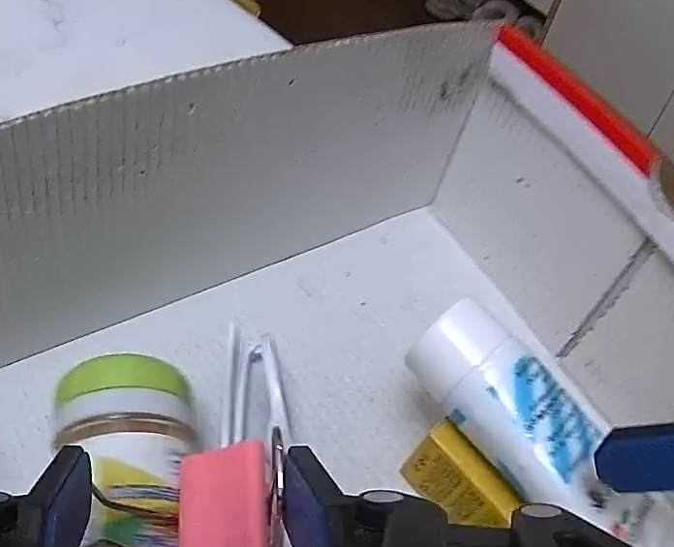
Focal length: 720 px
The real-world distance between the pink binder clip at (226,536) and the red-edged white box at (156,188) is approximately 12.5 cm.
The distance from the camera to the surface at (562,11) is 184.0 cm.
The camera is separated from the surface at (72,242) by 22.1 cm.
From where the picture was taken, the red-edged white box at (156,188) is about 23.0 cm away.
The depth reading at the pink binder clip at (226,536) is 14.3 cm.
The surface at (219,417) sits 25.5 cm from the camera.
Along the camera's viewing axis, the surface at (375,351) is 29.3 cm out.
